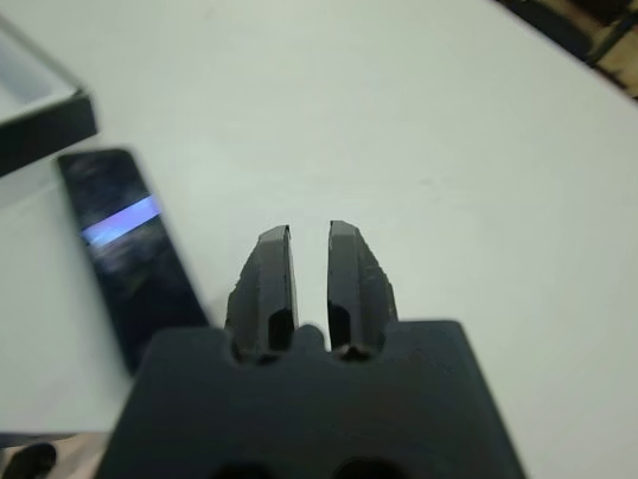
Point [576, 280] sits 218 millimeters from the camera.
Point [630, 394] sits 181 millimeters from the camera.
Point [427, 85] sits 293 millimeters from the camera.
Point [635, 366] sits 193 millimeters from the camera.
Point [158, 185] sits 156 millimeters from the camera.
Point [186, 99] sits 192 millimeters from the camera.
